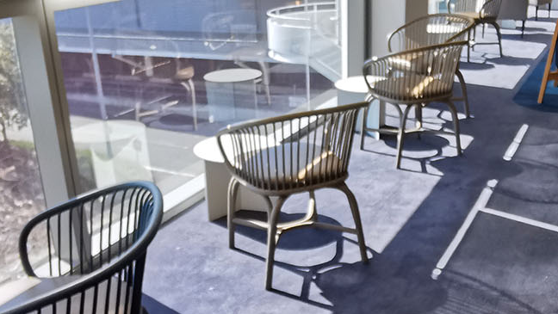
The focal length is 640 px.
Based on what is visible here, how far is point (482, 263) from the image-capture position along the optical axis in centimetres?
282

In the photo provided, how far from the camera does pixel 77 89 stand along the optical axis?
2727 millimetres

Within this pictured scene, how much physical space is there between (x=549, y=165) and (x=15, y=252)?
308 cm

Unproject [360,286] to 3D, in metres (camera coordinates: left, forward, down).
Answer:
(-0.35, 2.68, 0.55)

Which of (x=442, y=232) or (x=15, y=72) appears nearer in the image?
(x=15, y=72)

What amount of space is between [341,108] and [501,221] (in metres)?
1.20

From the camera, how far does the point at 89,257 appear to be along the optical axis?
6.67 ft

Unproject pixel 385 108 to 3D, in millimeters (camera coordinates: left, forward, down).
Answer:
(-785, 4721, -350)

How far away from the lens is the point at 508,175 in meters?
3.81

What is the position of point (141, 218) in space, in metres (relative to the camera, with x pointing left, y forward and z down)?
(0.39, 1.82, 0.18)

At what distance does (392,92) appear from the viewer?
12.7 feet

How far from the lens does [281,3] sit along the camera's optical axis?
13.8 ft

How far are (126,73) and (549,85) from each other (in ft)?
14.1

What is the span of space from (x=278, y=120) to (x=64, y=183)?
0.90 meters

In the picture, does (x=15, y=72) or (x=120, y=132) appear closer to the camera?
(x=15, y=72)

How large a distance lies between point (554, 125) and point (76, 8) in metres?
3.59

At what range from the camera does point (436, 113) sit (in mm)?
5121

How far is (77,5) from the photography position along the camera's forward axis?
251cm

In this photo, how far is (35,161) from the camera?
2.64 metres

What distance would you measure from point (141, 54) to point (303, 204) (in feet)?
3.84
